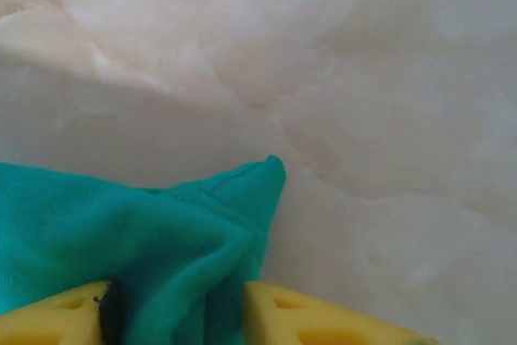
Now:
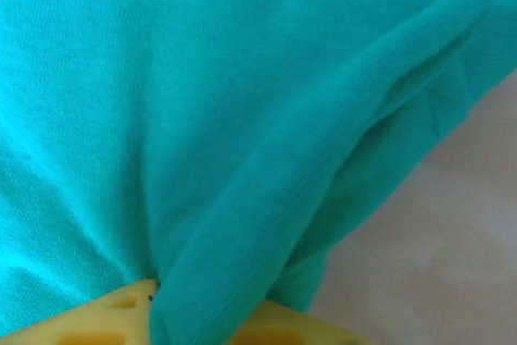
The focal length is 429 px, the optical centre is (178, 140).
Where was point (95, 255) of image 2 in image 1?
out of view
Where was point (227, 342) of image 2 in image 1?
on the gripper
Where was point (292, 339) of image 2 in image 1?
on the gripper
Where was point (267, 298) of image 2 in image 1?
on the gripper
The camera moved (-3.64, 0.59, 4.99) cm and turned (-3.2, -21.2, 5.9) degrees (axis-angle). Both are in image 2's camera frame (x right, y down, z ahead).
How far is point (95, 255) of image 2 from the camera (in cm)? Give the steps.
Same point in image 1: out of view, so can't triangulate
Depth ~ 10.0 cm
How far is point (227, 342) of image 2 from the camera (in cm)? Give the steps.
Same point in image 1: it moves with the camera, so can't triangulate
Depth ~ 6.6 cm
